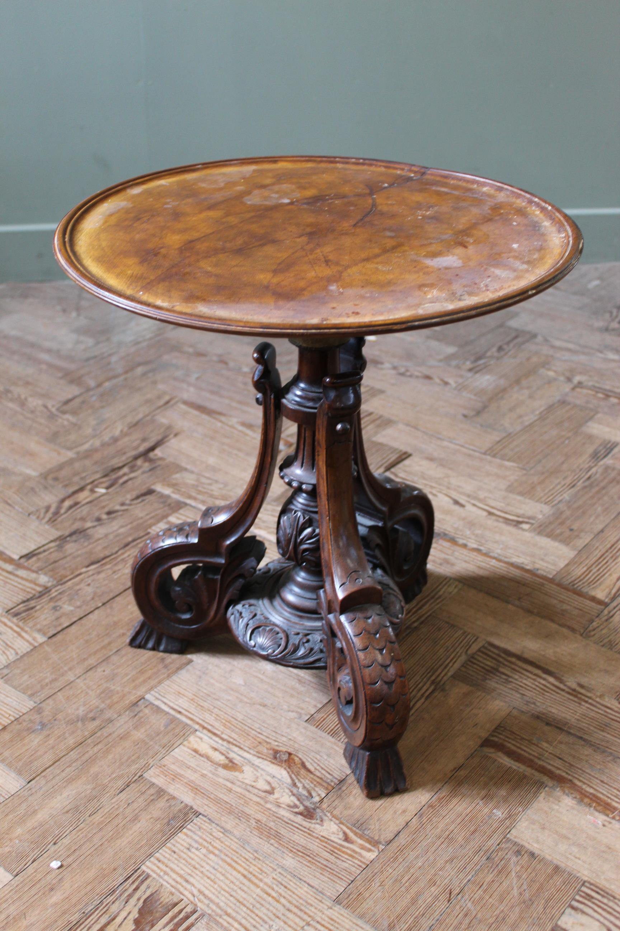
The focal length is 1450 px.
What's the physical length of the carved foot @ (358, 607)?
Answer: 51.2cm
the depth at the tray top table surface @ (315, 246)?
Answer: 169.9cm
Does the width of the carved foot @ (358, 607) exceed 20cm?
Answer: No
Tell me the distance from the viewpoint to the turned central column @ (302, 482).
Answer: 188.0cm
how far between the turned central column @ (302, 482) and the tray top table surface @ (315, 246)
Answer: 33.3cm
